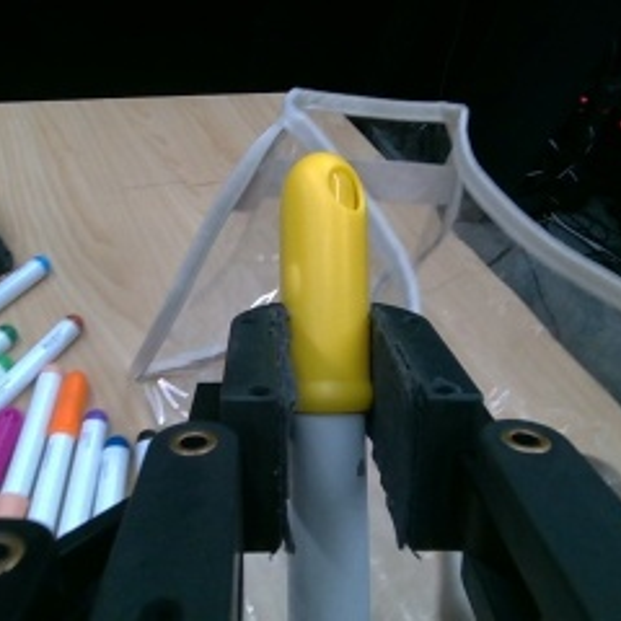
Before I do anything, I need to know how wide the yellow marker at pixel (322,208) is. (Unit: cm) A rough figure will do.
2 centimeters
